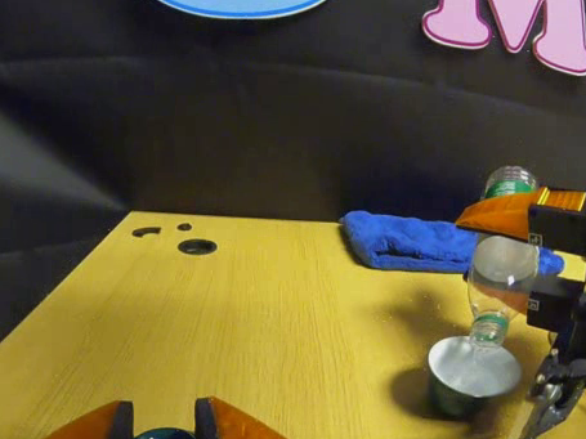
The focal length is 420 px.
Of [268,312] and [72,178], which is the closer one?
[268,312]

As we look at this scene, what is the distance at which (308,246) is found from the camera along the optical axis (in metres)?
0.62

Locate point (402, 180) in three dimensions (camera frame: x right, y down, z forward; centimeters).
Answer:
(18.3, -6.8, 65.2)

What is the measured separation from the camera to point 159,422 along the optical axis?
0.26m

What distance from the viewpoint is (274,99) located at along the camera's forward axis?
0.56 metres

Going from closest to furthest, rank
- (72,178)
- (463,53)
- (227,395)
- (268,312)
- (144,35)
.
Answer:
(227,395), (268,312), (144,35), (463,53), (72,178)

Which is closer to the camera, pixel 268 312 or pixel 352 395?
pixel 352 395

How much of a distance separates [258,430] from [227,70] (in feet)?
1.72

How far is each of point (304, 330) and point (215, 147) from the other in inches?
13.28

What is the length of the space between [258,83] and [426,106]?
259 millimetres

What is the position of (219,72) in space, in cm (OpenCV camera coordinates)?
(-9.1, -23.1, 52.8)

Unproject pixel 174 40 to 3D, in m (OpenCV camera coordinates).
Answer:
(-0.145, -0.279, 0.492)

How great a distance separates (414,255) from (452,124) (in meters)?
0.23

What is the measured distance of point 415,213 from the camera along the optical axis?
2.256 feet

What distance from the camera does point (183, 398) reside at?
0.29 m

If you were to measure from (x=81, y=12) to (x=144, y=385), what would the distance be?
538 mm

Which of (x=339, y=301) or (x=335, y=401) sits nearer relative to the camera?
(x=335, y=401)

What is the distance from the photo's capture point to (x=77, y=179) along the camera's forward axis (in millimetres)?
594

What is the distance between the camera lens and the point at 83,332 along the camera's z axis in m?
0.35

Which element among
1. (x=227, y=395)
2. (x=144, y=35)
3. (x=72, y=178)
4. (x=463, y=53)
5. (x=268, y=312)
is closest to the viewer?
(x=227, y=395)

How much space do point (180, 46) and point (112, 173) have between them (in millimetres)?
256

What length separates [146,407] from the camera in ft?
0.88

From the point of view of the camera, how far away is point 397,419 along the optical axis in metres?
0.29
